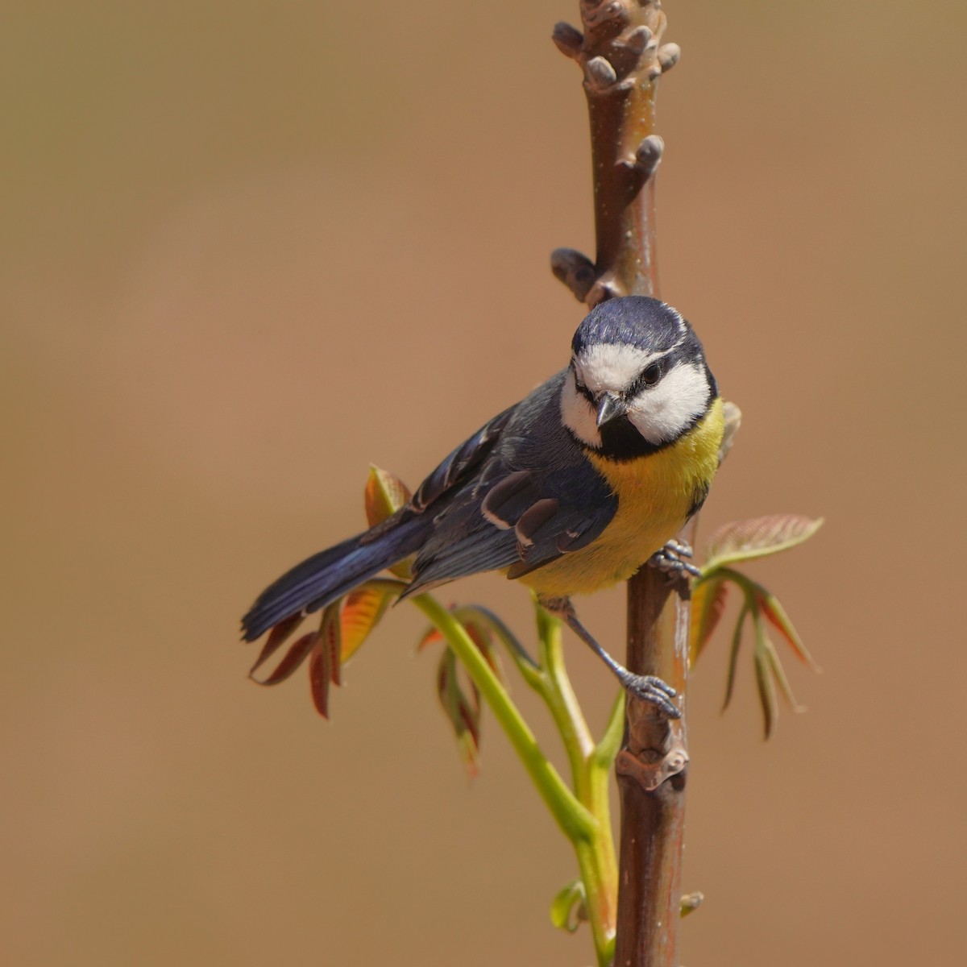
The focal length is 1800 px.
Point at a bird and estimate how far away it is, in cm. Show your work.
Pixel: (555, 485)
Edge pixels: (246, 640), (714, 385)
Size in the image = √((714 − 246)² + (640 − 385)²) = 533 px
True size ≈ 10.2 cm
Distance = focal length × true size ÷ size in the image = 1800 × 10.2 ÷ 533 = 34.4 cm
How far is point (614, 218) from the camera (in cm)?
28.6
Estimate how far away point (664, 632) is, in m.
0.280
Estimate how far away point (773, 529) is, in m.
0.284
